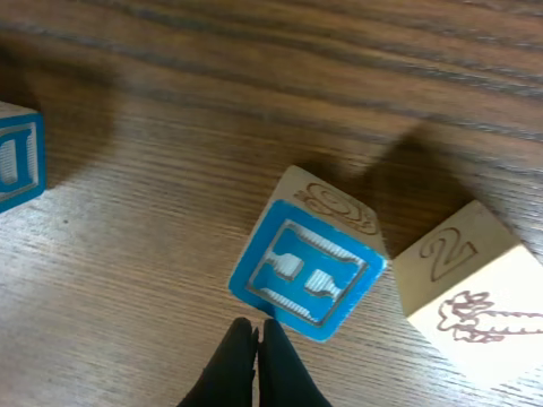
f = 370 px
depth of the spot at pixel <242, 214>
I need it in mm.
approximately 120 mm
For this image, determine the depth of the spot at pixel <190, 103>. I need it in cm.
approximately 11 cm
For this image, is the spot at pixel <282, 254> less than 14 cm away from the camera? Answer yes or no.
yes
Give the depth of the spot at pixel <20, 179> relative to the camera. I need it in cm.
approximately 12 cm
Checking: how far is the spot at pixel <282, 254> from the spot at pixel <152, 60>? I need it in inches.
approximately 3 in
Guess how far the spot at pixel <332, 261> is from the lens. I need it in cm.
approximately 9 cm
